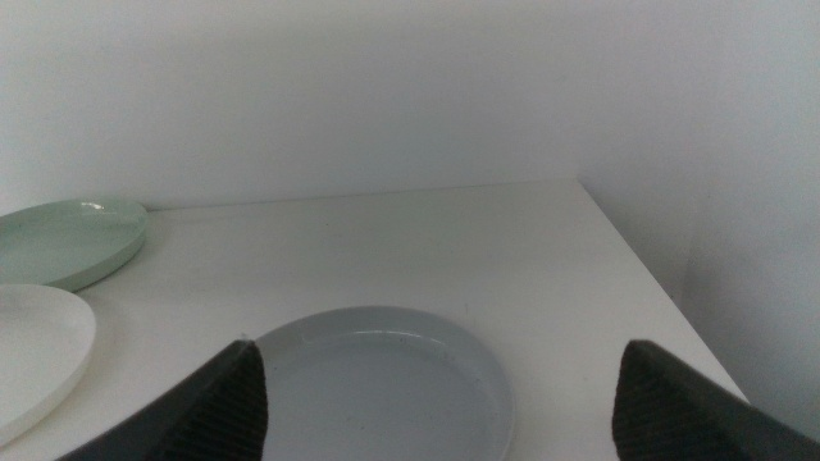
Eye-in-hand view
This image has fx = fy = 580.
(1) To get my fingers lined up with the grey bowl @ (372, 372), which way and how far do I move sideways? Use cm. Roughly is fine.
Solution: It comes to 3 cm to the left.
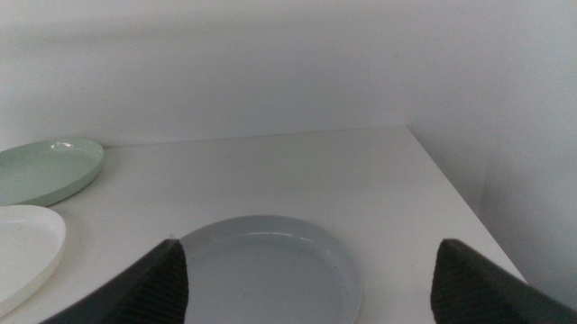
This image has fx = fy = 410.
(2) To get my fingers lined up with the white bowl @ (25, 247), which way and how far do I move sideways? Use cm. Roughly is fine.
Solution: It comes to 28 cm to the left.
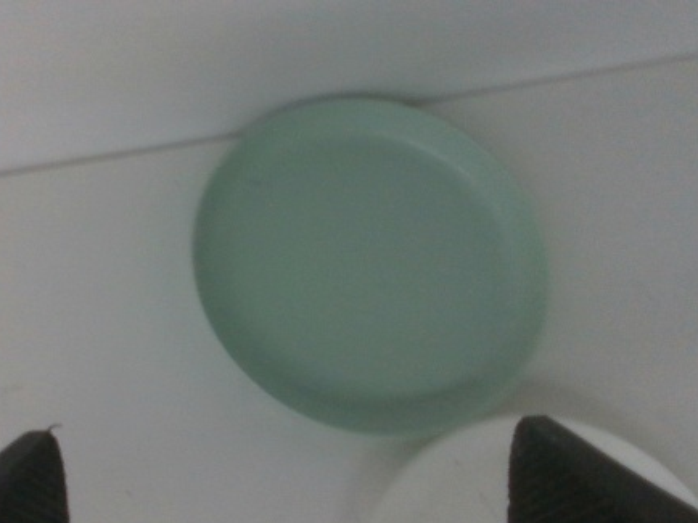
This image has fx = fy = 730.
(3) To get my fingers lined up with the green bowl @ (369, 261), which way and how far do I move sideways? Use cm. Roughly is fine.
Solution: It comes to 6 cm to the right.
